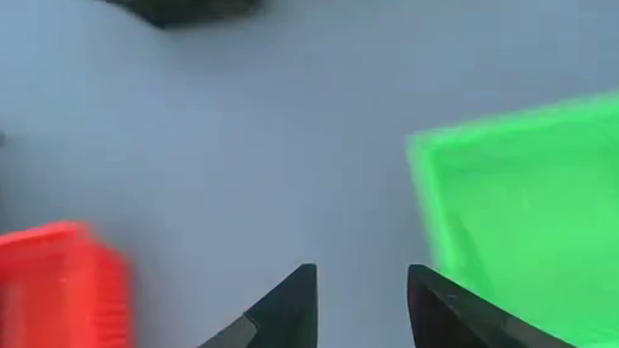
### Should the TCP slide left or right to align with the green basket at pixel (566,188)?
right

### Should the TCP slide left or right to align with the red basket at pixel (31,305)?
left

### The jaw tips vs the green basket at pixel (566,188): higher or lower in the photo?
lower

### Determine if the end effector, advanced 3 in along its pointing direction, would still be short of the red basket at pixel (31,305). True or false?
true

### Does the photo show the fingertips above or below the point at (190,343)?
above

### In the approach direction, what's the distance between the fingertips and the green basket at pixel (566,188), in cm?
13.7 cm

